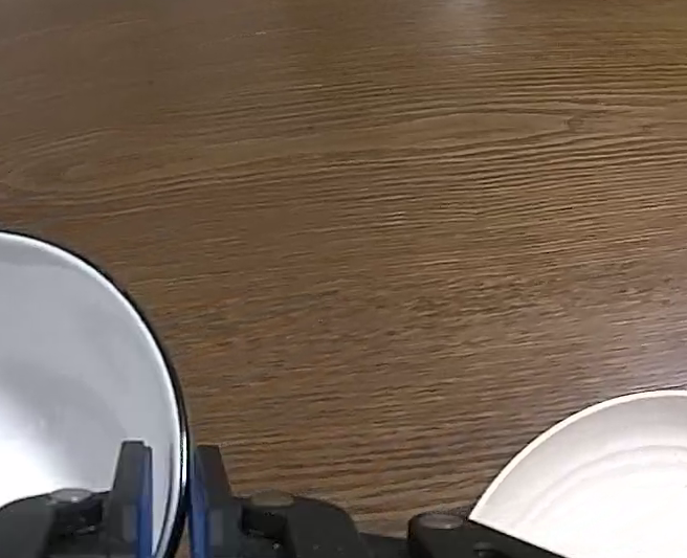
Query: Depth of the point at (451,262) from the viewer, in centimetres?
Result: Its depth is about 38.2 cm.
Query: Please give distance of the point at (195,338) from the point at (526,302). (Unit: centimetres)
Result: approx 15.8 cm
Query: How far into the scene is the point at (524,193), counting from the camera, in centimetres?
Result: Its depth is about 40.7 cm.
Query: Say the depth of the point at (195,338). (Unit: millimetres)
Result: 361 mm from the camera.
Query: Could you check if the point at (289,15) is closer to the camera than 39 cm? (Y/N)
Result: N
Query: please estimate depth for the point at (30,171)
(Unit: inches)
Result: The point at (30,171) sits about 16.9 in away.
